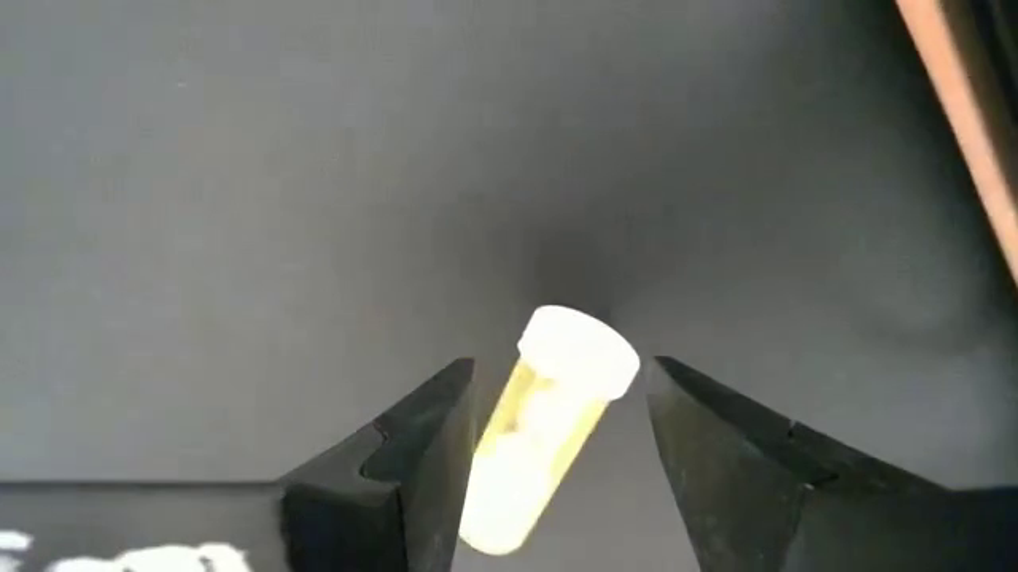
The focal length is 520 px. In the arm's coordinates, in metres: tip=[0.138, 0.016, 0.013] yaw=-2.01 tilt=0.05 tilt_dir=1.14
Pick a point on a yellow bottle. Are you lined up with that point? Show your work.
Yellow bottle: at (541, 421)
Spot straight below the gripper: (560, 367)
Gap right in the picture: about -0.004 m
Gap up in the picture: about -0.013 m
Picture right, in the arm's axes = (cos(yaw), sin(yaw)) = (cos(-2.01), sin(-2.01)) = (-0.425, -0.905)
Picture up, in the arm's axes = (-sin(yaw), cos(yaw)) = (0.905, -0.425)
Move = gap right * picture right + gap up * picture up = -0.004 * (-0.425, -0.905) + (-0.013) * (0.905, -0.425) = (-0.010, 0.009) m
New position = tip + move = (0.138, 0.016) + (-0.010, 0.009) = (0.128, 0.025) m
Length of the move = sqrt((-0.010)^2 + 0.009^2) = 0.013 m
Lined up (within 0.02 m)? 0.013 < 0.02, so yes
